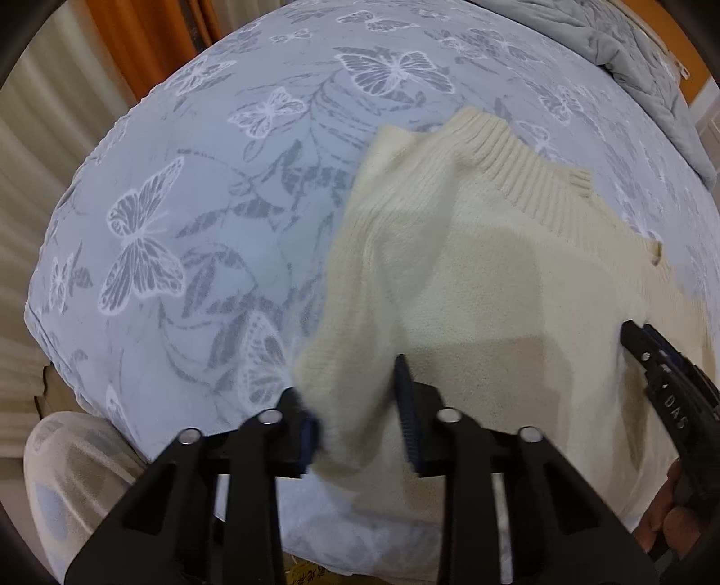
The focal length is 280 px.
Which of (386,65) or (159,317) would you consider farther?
(386,65)

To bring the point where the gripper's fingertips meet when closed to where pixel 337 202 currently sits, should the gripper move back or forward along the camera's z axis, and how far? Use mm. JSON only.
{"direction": "forward", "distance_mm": 42}

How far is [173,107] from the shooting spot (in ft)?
0.688

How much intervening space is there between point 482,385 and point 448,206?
0.317 feet

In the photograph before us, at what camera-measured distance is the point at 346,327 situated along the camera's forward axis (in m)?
0.112

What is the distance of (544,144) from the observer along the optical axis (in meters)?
0.206

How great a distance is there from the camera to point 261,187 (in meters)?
0.175

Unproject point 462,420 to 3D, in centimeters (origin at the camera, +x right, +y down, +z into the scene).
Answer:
(3.1, 3.7, 7.4)

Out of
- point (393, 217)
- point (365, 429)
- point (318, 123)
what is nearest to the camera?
point (365, 429)

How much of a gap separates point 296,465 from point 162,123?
33.5cm

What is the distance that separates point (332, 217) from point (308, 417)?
0.123 m

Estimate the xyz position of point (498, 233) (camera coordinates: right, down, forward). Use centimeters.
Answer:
(8.0, -3.6, 14.4)

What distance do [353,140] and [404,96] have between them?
0.086 m

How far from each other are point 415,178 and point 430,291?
0.198ft

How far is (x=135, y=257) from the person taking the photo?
160mm

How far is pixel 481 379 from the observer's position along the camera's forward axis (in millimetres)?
126

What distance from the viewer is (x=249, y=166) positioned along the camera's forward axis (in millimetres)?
181

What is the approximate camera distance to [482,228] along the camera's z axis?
145 mm

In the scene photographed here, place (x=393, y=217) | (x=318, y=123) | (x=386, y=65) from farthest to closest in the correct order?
(x=386, y=65)
(x=318, y=123)
(x=393, y=217)

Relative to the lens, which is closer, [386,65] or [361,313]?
[361,313]

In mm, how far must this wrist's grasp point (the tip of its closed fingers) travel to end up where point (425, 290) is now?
51

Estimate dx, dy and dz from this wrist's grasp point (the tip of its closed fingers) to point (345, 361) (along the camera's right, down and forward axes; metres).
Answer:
(-0.005, -0.010, -0.024)

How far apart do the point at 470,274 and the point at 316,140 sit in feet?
0.491

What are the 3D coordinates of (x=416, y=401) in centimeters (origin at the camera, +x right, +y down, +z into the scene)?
(1.9, 3.5, 8.7)

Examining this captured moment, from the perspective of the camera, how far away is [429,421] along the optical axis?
0.078 metres

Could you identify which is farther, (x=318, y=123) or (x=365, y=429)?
(x=318, y=123)

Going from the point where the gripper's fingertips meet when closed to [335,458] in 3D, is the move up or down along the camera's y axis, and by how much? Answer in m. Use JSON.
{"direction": "down", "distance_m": 0.035}
